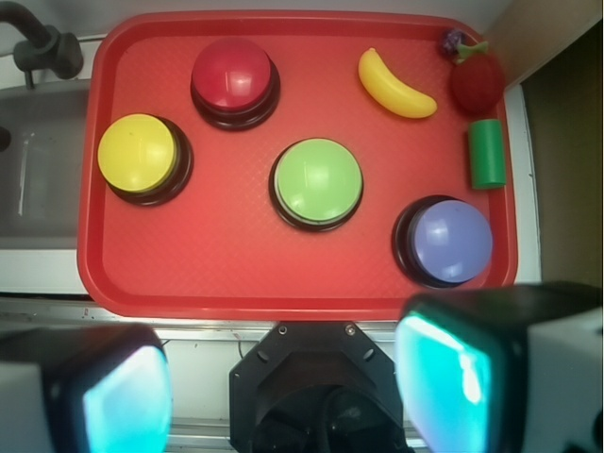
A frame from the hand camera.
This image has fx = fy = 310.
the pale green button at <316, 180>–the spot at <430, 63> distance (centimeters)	18.4
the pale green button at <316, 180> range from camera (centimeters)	26.6
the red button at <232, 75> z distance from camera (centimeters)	27.2
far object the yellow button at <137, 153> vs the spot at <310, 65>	spot at <310, 65>
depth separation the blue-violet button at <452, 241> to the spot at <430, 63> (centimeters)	5.2
